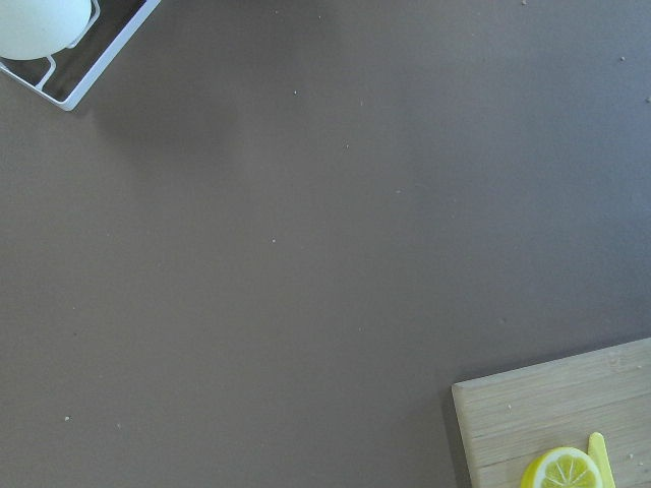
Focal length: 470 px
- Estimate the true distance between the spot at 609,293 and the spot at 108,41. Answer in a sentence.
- The vector from the spot at 609,293 to the spot at 108,41 has a length of 48.8 centimeters.
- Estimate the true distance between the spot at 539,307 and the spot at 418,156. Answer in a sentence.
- The vector from the spot at 539,307 to the spot at 418,156 has a length of 17.0 centimeters.
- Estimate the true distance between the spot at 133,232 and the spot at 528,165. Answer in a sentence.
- The vector from the spot at 133,232 to the spot at 528,165 has a length of 35.0 centimeters.
